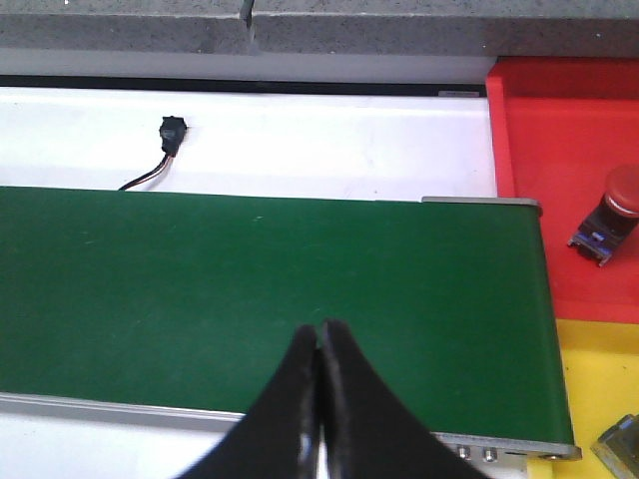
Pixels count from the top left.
**Question:** Suppose a sheet of paper hides the photo's right half. Would most of the yellow tray seen at [600, 351] be hidden?
A: no
B: yes
**Answer:** B

**Question:** To approach the red tray seen at [564, 114], should a gripper at the image's centre head left or right in the picture?
A: right
B: left
**Answer:** A

